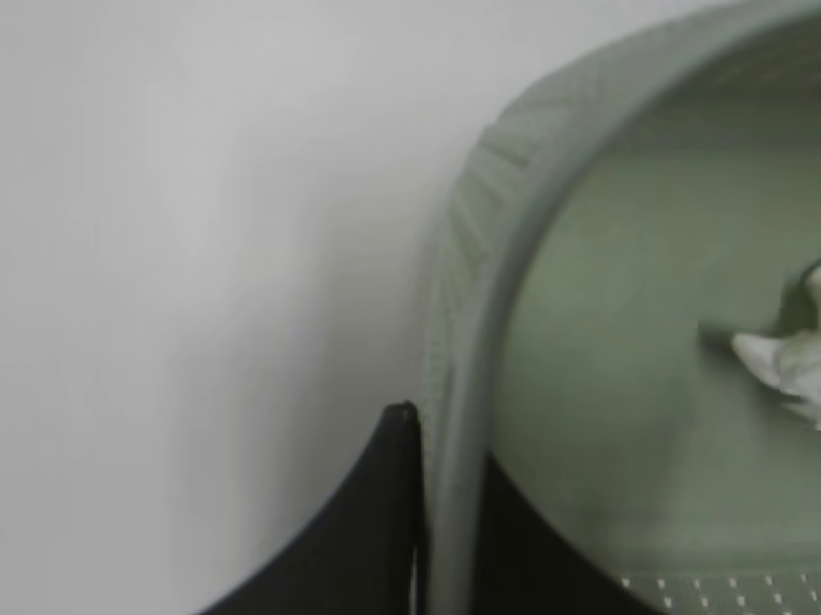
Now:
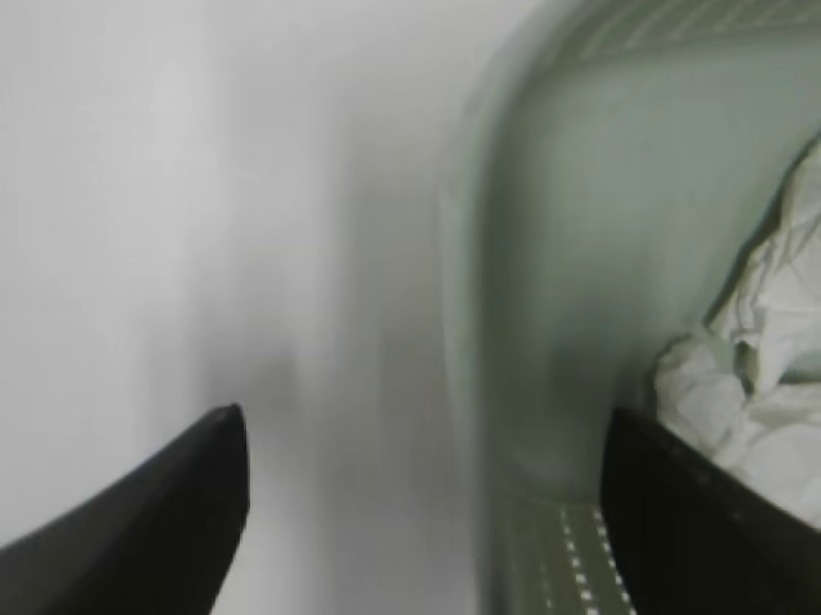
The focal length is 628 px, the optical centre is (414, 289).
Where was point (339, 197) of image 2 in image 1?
out of view
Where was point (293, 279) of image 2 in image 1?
out of view
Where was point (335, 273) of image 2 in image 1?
out of view
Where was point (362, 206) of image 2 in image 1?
out of view
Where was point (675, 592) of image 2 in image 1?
on the gripper
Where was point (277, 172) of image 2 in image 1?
out of view
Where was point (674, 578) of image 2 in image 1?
on the gripper
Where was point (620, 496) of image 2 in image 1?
on the gripper
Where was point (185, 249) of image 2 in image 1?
out of view
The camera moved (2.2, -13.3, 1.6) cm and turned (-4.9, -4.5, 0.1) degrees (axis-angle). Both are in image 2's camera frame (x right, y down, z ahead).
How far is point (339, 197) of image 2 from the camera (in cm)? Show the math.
In image 1: out of view, so can't triangulate
Depth by eye ≈ 18.1 cm
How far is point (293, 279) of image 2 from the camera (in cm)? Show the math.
In image 1: out of view, so can't triangulate
Depth by eye ≈ 18.7 cm
